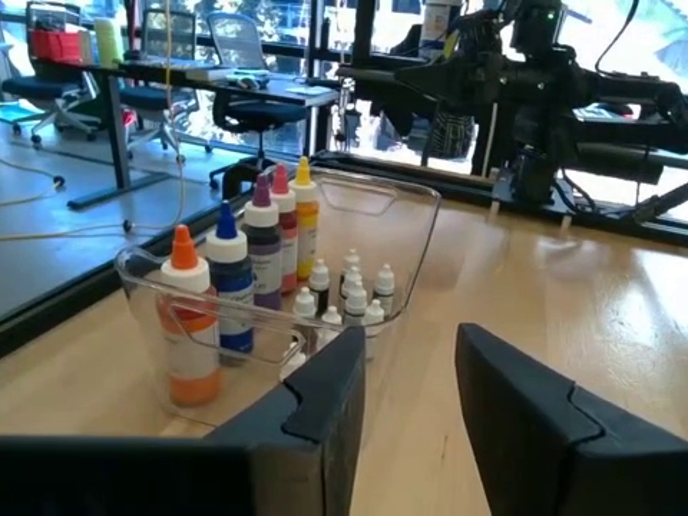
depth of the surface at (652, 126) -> 0.653 m
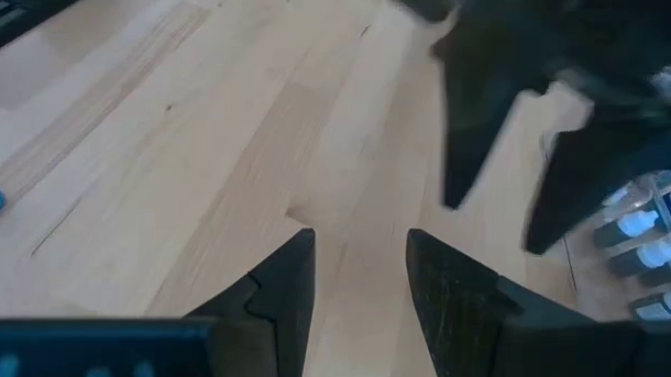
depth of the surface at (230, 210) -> 0.229 m
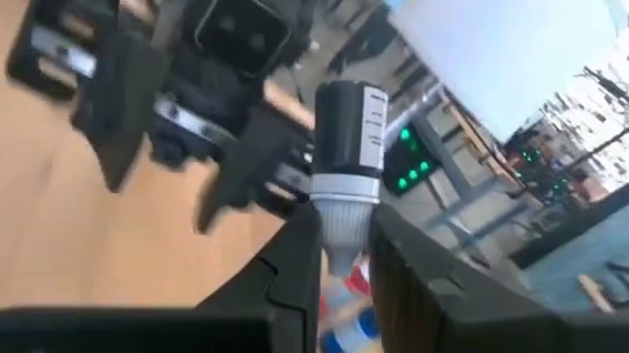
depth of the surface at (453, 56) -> 0.547 m
